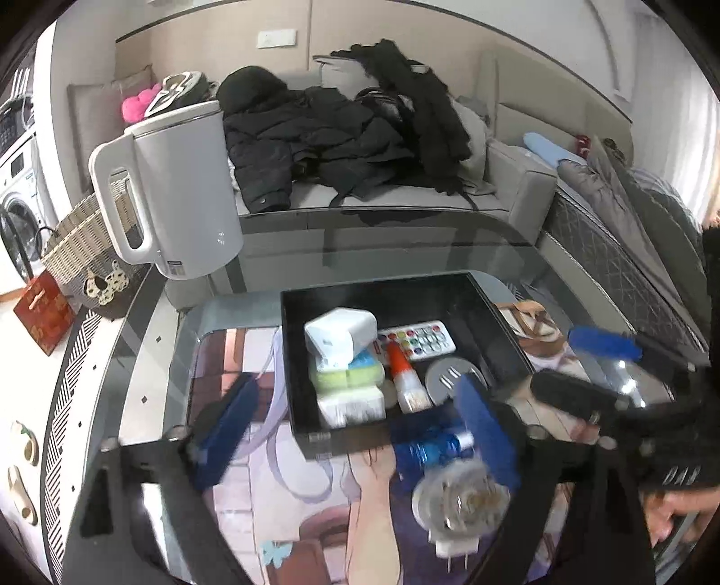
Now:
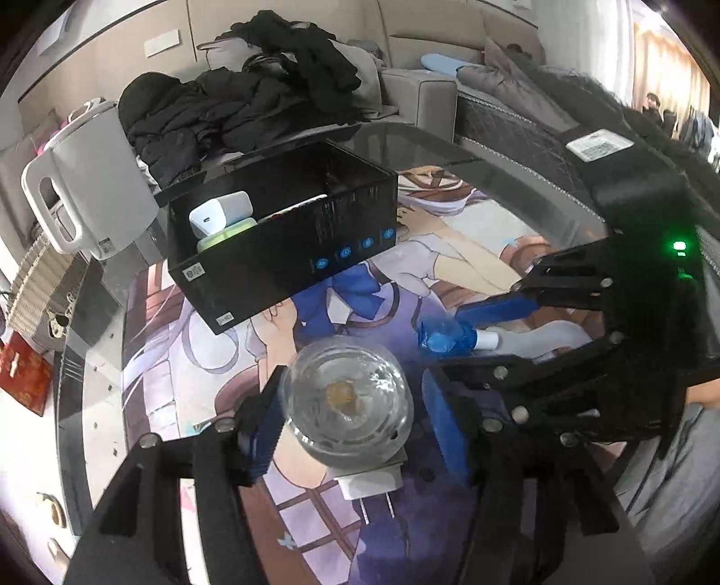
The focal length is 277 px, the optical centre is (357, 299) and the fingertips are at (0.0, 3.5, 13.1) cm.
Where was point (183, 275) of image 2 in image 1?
[307, 438]
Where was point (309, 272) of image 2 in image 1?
[418, 432]
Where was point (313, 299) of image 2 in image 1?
[414, 454]
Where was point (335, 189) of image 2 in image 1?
[455, 322]
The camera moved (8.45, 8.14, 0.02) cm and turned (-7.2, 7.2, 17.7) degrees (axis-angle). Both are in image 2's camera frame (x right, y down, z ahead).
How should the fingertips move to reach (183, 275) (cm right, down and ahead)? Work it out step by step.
In image 1: (307, 438)
Lens distortion: too large to triangulate
Estimated depth ~ 14.4 cm
Right of the camera ~ -10.6 cm
Down from the camera ~ -1.4 cm
From the fingertips = (right, down, depth) - fingertips = (-10.6, -1.4, 14.4) - (0.0, 3.5, 13.1) = (-10.6, -4.9, 1.3) cm
Between the fingers? no
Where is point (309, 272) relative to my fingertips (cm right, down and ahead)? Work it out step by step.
In image 1: (418, 432)
Lens distortion: too large to triangulate
Estimated depth ~ 20.6 cm
Right of the camera = (x - centre x) * depth / focal length = (309 - 357) * 20.6 / 277 = -3.6 cm
Down from the camera = (y - centre y) * depth / focal length = (272 - 299) * 20.6 / 277 = -2.0 cm
From the fingertips = (right, down, depth) - fingertips = (-3.6, -2.0, 20.6) - (0.0, 3.5, 13.1) = (-3.6, -5.5, 7.5) cm
Between the fingers? no
